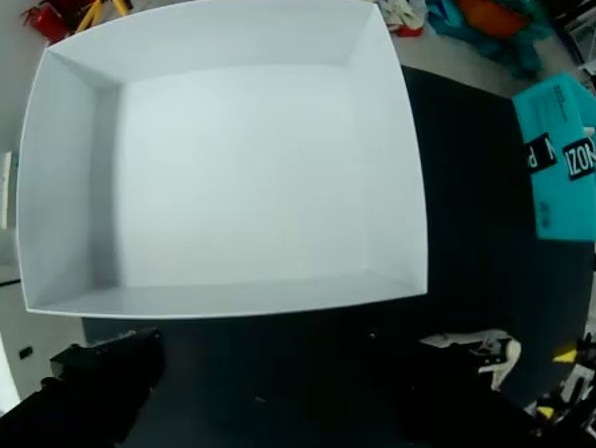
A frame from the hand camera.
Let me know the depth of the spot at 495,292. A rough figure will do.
390mm.
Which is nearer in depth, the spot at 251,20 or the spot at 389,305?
The spot at 251,20.
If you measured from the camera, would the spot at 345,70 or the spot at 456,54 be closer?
The spot at 345,70.
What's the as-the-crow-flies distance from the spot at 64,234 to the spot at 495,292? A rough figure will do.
641mm.
